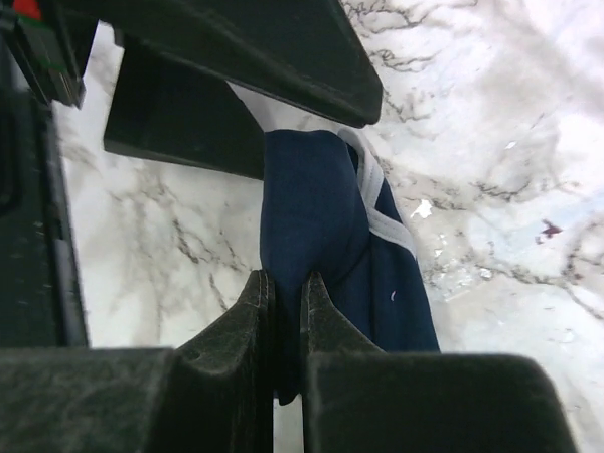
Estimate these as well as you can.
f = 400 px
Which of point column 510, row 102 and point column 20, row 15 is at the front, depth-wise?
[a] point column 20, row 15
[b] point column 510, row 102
[a] point column 20, row 15
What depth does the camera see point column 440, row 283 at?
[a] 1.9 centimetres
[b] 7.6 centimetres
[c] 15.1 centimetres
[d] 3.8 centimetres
[c] 15.1 centimetres
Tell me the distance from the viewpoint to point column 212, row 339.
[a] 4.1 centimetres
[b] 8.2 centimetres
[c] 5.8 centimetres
[b] 8.2 centimetres
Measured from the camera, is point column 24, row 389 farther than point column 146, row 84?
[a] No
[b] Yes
[a] No
